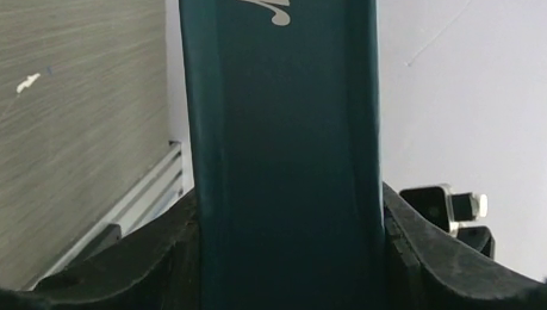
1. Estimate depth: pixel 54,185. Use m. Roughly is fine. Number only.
0.43
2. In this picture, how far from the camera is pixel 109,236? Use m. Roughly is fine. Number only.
0.53
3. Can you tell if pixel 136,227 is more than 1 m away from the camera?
no
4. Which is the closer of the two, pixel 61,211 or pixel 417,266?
pixel 417,266
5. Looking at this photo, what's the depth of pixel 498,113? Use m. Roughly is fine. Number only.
0.65
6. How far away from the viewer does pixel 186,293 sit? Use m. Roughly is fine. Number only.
0.09
